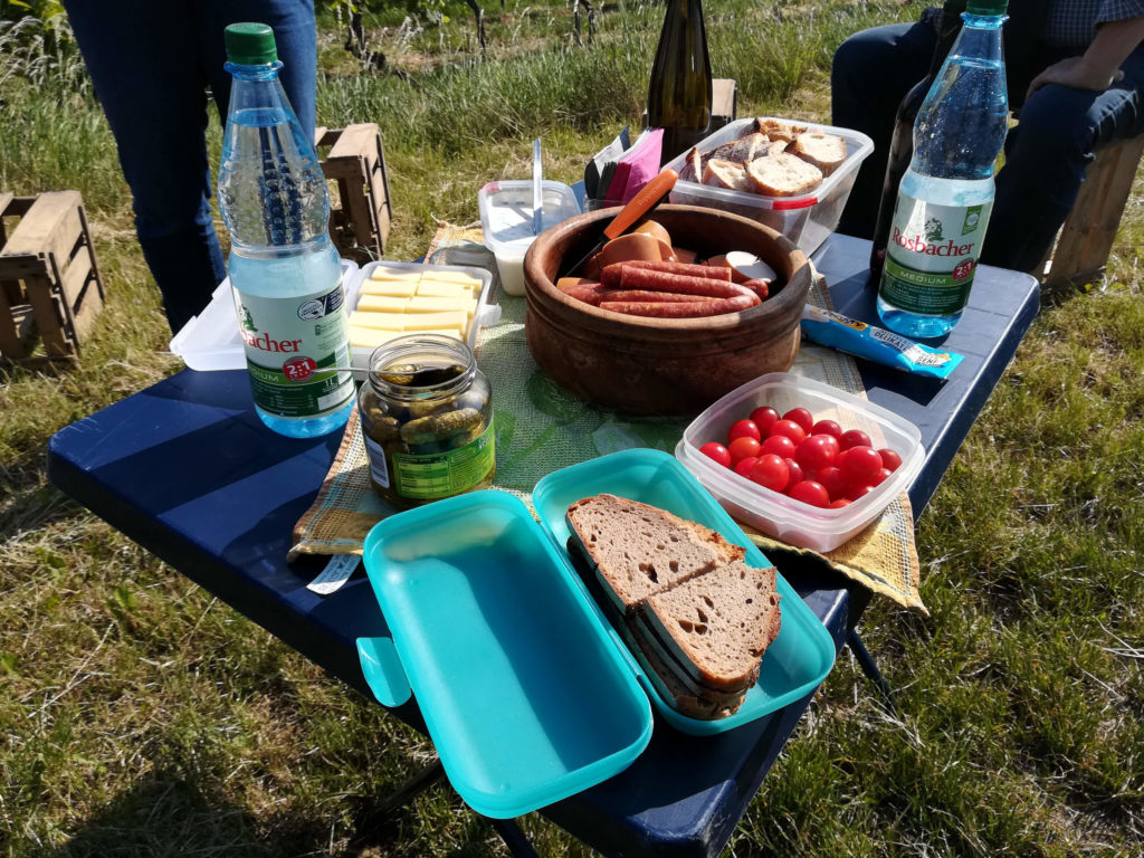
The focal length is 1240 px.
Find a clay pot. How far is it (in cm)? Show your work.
Position in the image: (664, 344)
Opposite edges: (526, 333), (801, 307)
Span in pixels = sqrt((801 - 526)^2 + (333 - 307)^2) = 276 px
Actual span: about 20.7 cm
Depth = focal length * actual span / span in pixels = 1240 * 20.7 / 276 = 93.0 cm
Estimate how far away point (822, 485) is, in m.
0.86
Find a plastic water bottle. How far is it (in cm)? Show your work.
Position in the image: (280, 247)
Opposite edges: (246, 25), (312, 436)
Span in pixels = sqrt((312 - 246)^2 + (436 - 25)^2) = 416 px
Actual span: about 29.8 cm
Depth = focal length * actual span / span in pixels = 1240 * 29.8 / 416 = 88.8 cm
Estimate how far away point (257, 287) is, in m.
0.85
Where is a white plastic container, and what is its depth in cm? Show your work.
Position in the image: (782, 506)
Opposite edges: (675, 448), (920, 469)
Span in pixels = sqrt((920 - 675)^2 + (469 - 448)^2) = 246 px
Actual span: about 17.1 cm
Depth = focal length * actual span / span in pixels = 1240 * 17.1 / 246 = 86.2 cm
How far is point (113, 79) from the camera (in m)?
1.23
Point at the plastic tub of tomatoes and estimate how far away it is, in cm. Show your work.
Position in the image: (801, 458)
Opposite edges: (679, 444), (920, 469)
Span in pixels = sqrt((920 - 679)^2 + (469 - 444)^2) = 242 px
Actual span: about 16.9 cm
Depth = focal length * actual span / span in pixels = 1240 * 16.9 / 242 = 86.6 cm
